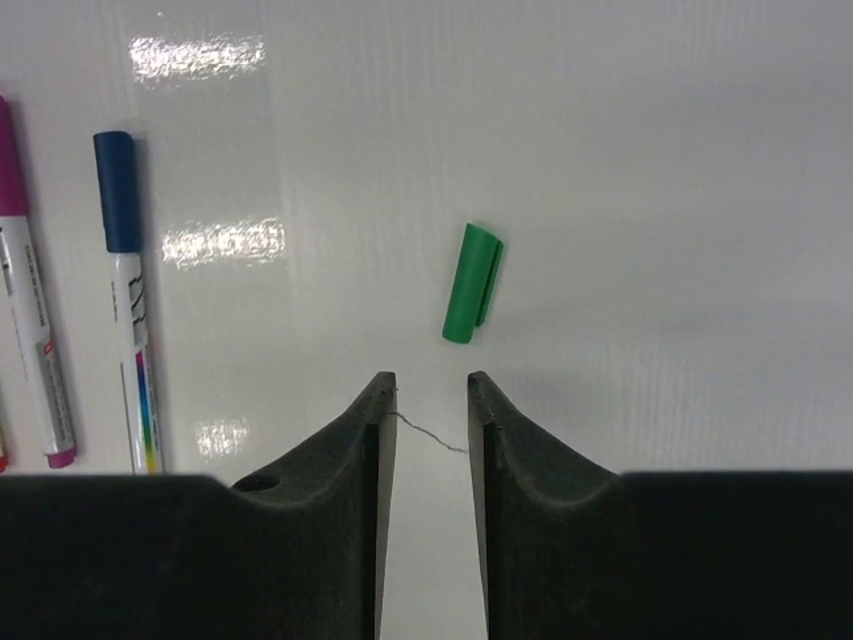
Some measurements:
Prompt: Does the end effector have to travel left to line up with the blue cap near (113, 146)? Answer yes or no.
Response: yes

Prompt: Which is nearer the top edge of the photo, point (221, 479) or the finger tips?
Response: The finger tips are closer to the top edge than point (221, 479).

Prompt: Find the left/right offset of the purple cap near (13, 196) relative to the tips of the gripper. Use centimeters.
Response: Roughly 15.1 cm to the left.

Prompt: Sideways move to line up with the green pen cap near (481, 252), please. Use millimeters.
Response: Close to 17 mm to the right.

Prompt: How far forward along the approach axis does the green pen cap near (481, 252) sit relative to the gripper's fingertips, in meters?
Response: Roughly 0.051 m.

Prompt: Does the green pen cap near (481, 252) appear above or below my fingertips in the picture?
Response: In the picture, the green pen cap near (481, 252) is above the fingertips.

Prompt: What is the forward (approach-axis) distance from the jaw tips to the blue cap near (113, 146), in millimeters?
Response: About 79 mm, forward only.

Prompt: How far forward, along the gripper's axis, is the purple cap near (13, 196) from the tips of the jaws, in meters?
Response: Looks like 0.072 m.

